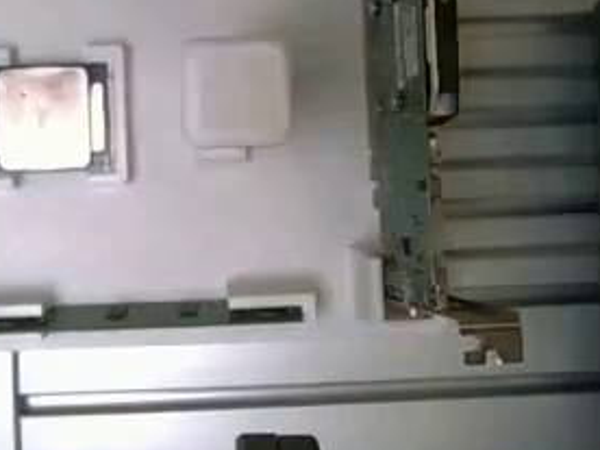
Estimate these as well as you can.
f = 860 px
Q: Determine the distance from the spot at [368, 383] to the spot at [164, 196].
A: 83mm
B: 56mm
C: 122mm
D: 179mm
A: C
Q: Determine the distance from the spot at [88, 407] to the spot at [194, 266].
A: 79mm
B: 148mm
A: A
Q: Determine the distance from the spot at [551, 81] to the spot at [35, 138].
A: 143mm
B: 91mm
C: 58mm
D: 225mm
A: D
